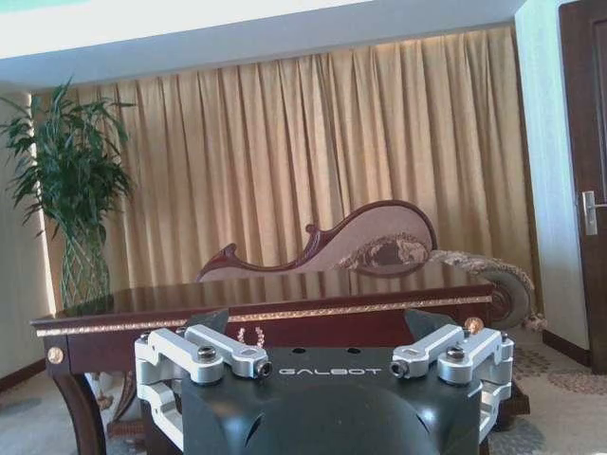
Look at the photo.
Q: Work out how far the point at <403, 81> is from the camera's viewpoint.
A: It's about 9.8 feet away.
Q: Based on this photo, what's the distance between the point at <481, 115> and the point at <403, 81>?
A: Somewhere around 2.2 feet.
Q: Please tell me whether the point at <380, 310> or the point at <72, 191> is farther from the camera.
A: The point at <72, 191>, by depth.
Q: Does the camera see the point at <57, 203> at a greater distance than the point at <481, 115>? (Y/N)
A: N.
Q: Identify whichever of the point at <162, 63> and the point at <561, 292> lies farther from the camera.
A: The point at <162, 63> is more distant.
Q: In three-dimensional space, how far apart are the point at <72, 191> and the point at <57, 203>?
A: Somewhere around 0.4 feet.
